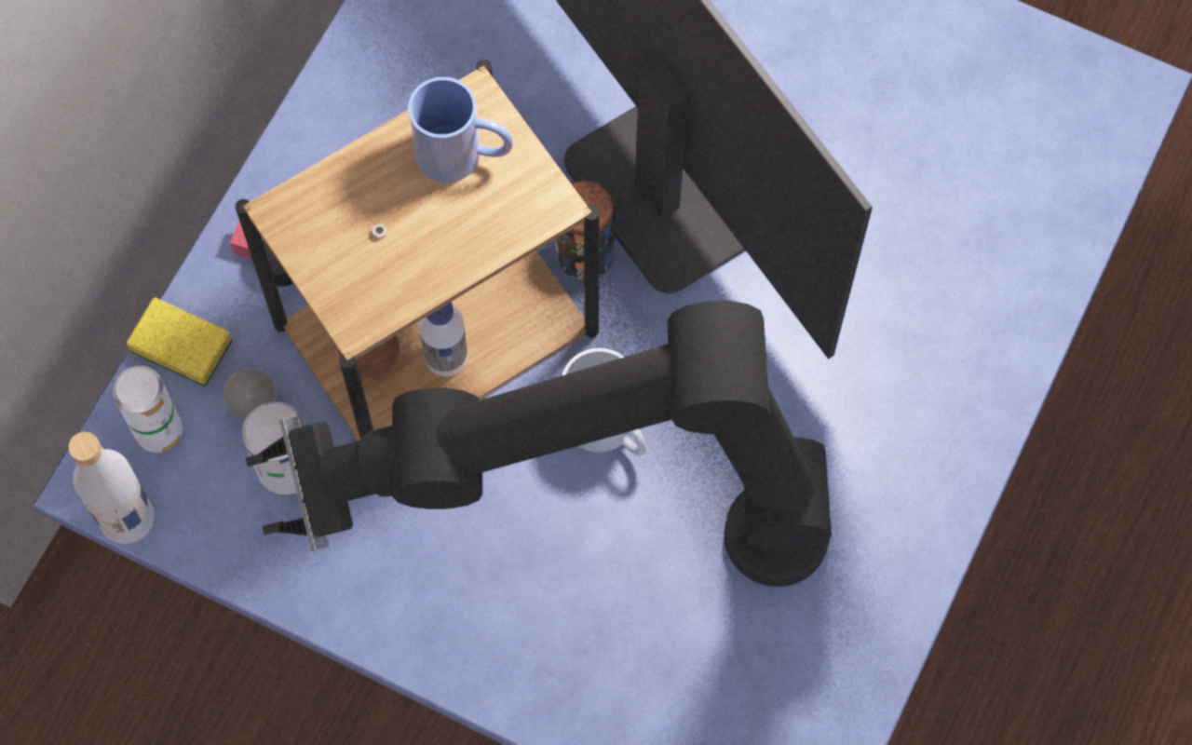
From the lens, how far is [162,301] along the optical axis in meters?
2.61

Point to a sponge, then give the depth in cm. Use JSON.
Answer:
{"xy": [179, 342], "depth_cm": 259.4}

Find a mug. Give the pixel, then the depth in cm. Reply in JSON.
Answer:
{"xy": [450, 130], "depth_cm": 236.7}

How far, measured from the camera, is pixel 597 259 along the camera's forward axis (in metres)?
2.43

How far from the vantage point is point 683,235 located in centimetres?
266.1

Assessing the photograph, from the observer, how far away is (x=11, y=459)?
3031 millimetres

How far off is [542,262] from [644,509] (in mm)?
312

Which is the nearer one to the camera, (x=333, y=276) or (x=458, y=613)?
(x=333, y=276)

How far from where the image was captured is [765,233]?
245.5 centimetres

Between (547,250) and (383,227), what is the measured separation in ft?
1.23

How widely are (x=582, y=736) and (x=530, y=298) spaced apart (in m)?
0.50

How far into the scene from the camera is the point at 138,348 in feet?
8.50

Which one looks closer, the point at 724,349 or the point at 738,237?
the point at 724,349

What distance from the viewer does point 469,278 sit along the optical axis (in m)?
2.31

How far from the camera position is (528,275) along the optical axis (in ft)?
8.66

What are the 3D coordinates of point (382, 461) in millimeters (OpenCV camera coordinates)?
(-204, 85, 2234)

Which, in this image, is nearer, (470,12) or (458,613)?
(458,613)

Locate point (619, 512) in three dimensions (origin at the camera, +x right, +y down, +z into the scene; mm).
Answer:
(26, 153, 2550)

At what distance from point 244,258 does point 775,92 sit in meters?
0.74
